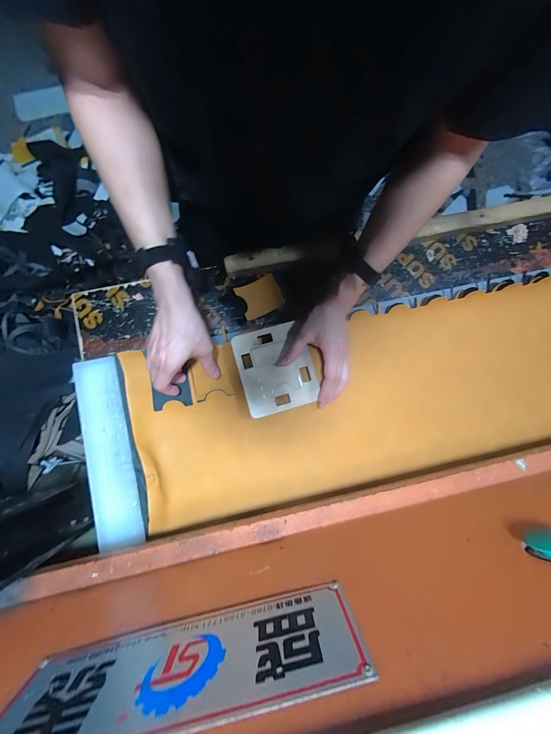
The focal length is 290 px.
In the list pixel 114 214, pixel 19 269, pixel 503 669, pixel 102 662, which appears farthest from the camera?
pixel 114 214

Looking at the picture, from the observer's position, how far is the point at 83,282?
117.1 cm

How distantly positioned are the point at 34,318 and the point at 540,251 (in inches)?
58.95

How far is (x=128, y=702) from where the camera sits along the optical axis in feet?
0.679

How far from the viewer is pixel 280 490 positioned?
50.6 centimetres

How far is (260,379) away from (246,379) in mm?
25

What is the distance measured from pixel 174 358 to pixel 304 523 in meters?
0.298

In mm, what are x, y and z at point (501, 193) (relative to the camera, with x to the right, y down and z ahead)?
(1323, -1016, 1703)

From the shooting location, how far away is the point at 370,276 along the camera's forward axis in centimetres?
45.1

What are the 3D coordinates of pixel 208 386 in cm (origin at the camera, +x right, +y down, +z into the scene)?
(-11.7, 3.4, 51.1)

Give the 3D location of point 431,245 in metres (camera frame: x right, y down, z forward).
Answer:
(0.321, -0.250, 0.598)

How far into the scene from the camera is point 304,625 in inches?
9.58

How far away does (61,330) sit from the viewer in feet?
3.568

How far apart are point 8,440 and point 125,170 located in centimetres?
94.6

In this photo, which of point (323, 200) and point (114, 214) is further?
point (114, 214)

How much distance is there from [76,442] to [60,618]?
0.778 meters

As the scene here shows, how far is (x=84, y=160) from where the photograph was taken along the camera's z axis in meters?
1.407

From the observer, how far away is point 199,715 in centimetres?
18.8

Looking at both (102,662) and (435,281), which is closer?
(102,662)

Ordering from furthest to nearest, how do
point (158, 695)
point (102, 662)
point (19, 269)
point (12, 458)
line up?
point (19, 269)
point (12, 458)
point (102, 662)
point (158, 695)

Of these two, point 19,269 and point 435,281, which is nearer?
point 435,281

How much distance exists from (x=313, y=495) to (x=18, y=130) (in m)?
2.408

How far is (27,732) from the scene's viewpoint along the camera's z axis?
20.1 centimetres
